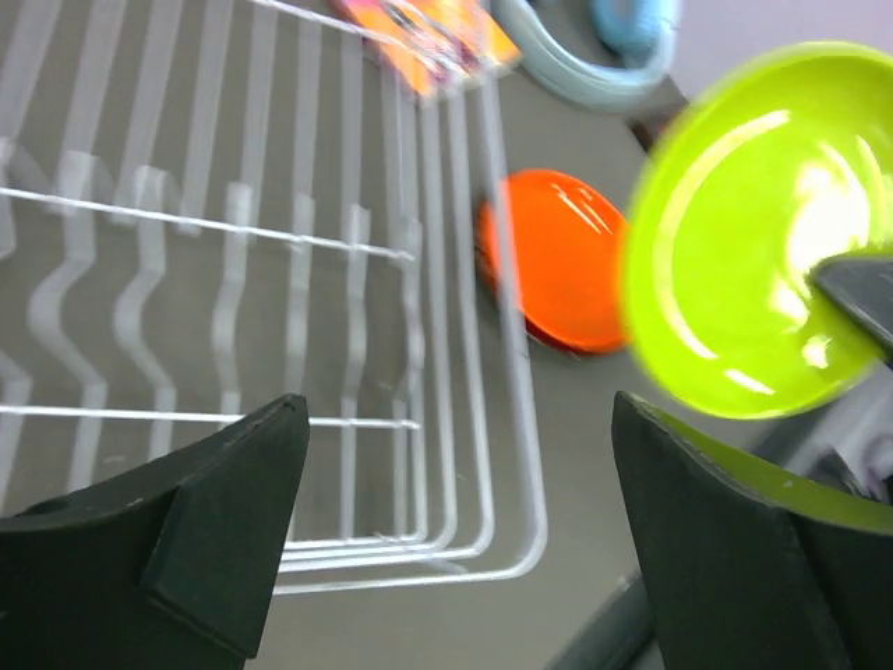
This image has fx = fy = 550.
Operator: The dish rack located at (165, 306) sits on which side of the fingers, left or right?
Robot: left
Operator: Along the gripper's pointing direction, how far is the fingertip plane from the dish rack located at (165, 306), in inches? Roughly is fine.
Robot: 5
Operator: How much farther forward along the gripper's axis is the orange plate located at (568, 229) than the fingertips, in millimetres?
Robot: 269
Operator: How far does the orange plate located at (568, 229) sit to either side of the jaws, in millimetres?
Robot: right by 89
